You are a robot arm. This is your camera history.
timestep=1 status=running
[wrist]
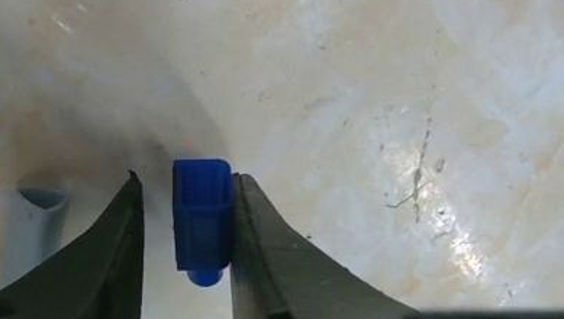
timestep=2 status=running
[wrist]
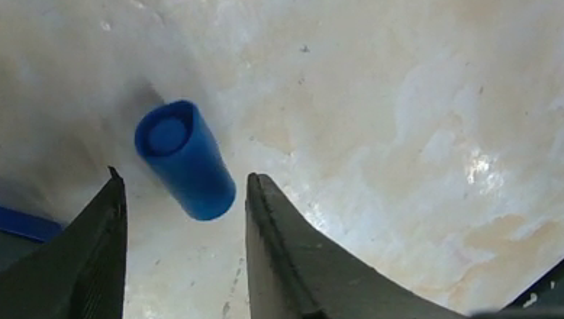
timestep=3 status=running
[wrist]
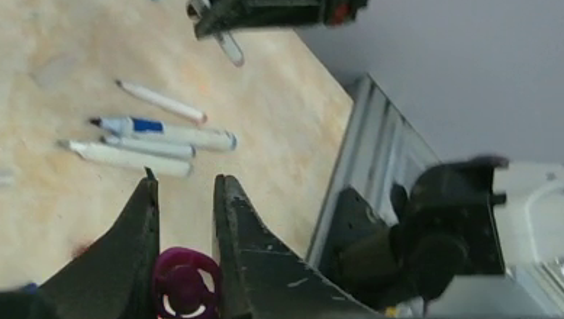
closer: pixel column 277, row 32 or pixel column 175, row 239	pixel column 175, row 239
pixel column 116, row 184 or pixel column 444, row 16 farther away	pixel column 444, row 16
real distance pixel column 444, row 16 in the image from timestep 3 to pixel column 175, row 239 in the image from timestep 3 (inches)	17.8
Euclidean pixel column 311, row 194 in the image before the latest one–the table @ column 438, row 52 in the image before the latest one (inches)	2.2
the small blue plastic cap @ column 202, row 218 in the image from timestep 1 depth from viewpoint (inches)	5.2
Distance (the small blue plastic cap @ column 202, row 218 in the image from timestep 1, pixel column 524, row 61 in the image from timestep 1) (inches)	4.3
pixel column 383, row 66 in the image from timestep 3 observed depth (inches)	31.1
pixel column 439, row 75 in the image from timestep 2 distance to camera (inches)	7.8
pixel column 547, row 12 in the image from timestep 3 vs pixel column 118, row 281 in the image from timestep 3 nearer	pixel column 118, row 281 in the image from timestep 3
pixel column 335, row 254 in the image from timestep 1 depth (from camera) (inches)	7.3
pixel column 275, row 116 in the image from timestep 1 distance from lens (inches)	6.3
